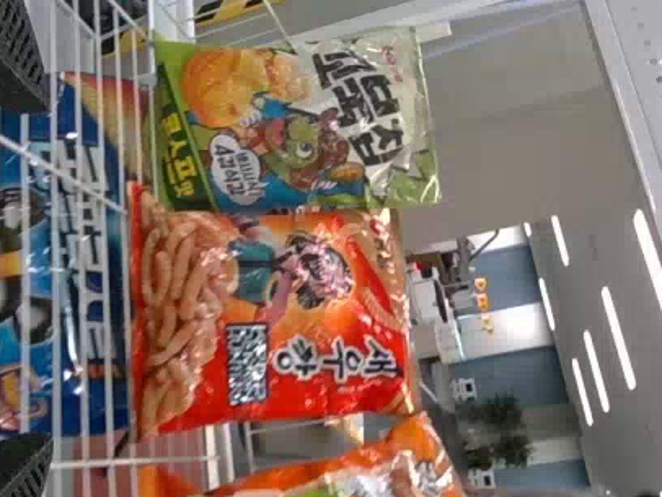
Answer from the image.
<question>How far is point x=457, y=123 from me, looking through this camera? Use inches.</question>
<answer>67.8 in</answer>
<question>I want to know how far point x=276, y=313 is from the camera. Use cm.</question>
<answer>42.2 cm</answer>
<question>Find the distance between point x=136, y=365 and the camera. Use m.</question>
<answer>0.393 m</answer>
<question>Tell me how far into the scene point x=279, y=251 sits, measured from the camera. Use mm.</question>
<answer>437 mm</answer>
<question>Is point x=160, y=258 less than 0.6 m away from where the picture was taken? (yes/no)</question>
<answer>Yes</answer>
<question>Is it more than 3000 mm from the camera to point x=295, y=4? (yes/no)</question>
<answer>No</answer>
